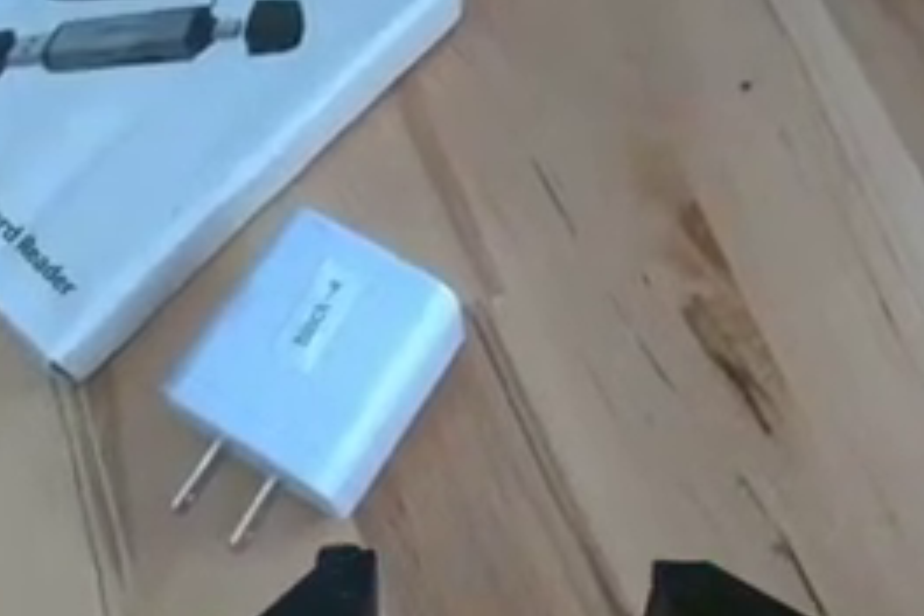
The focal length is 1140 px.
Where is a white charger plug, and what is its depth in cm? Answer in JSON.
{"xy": [313, 362], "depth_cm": 20.3}
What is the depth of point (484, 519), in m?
0.218
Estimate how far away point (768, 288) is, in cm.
22.7
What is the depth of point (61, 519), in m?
0.226
